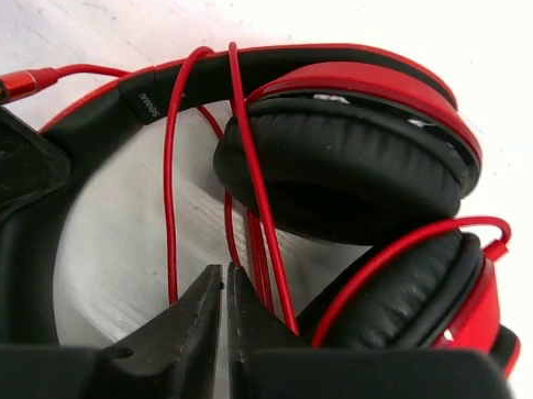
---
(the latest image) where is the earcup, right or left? Right
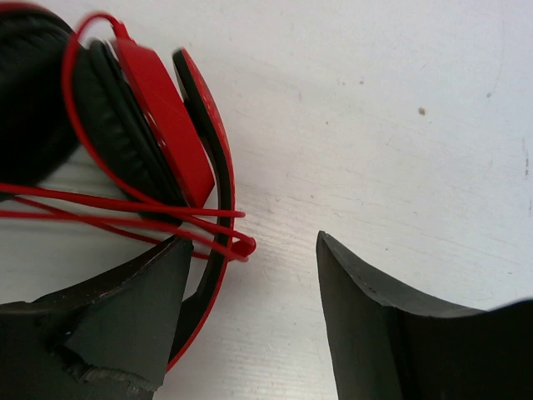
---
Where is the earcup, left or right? Left
